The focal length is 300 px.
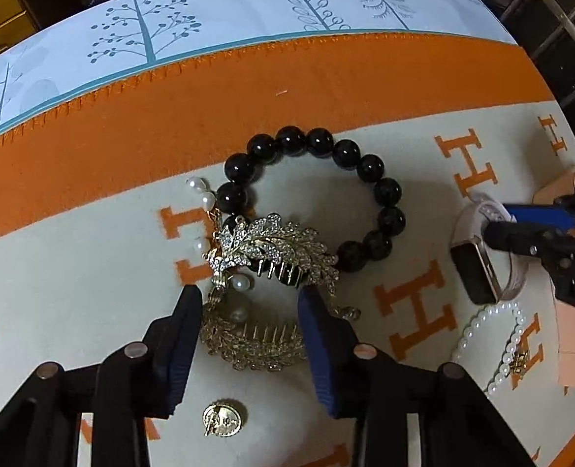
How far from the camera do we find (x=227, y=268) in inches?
5.36

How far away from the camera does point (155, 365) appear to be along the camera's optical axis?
2.81 inches

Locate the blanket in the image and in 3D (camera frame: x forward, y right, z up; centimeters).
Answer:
(100, 278), at (12.8, -9.2, -2.4)

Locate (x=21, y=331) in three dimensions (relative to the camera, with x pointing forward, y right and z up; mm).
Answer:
(113, -144, -58)

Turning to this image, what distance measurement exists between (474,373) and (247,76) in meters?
0.23

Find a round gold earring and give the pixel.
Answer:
[224, 420]

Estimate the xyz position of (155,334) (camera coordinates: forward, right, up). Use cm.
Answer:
(8.4, -4.0, -3.2)

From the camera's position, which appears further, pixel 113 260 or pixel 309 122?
pixel 309 122

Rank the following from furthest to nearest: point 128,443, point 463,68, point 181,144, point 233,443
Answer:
point 463,68 → point 181,144 → point 233,443 → point 128,443

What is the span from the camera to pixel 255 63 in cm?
16.6

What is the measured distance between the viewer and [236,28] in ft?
0.57

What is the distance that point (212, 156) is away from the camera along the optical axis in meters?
0.15

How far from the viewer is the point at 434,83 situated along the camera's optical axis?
0.621 feet

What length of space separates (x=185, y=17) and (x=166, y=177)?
130 millimetres

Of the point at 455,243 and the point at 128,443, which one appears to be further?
the point at 455,243

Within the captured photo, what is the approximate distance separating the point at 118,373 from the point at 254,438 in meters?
0.10

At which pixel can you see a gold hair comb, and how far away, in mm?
(272,249), 134 mm

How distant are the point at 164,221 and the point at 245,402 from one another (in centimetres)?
9.8

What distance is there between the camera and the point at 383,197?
0.15 metres

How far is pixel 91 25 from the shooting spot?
15.8cm
